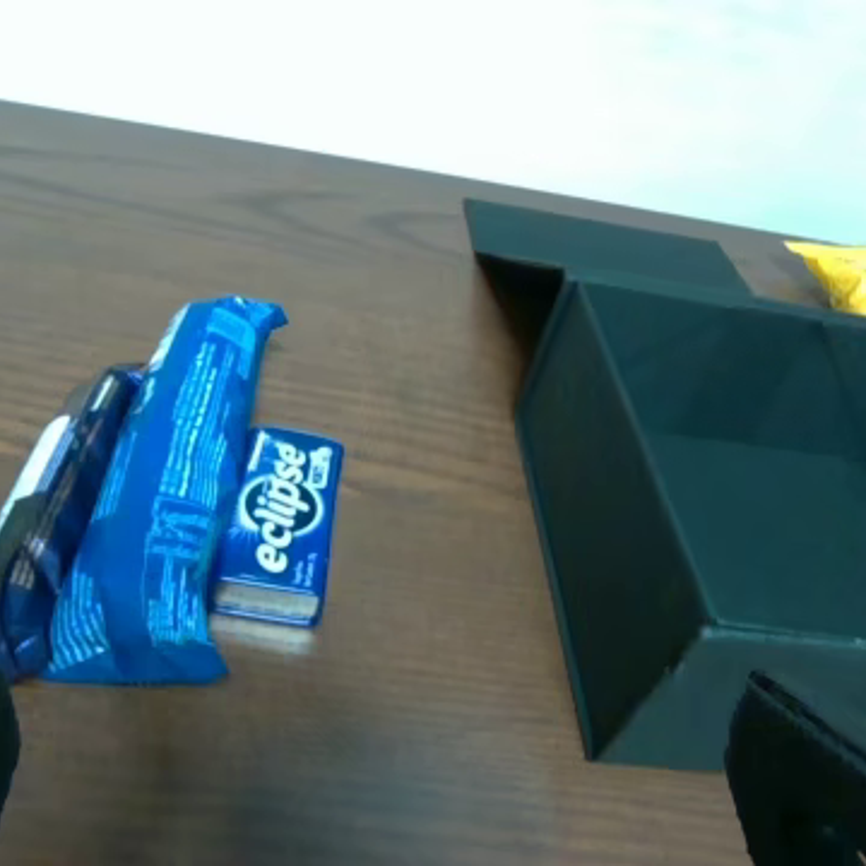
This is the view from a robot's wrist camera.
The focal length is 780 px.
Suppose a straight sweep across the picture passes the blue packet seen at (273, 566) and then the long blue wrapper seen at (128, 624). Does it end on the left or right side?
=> Left
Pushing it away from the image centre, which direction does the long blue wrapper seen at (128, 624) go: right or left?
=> Left
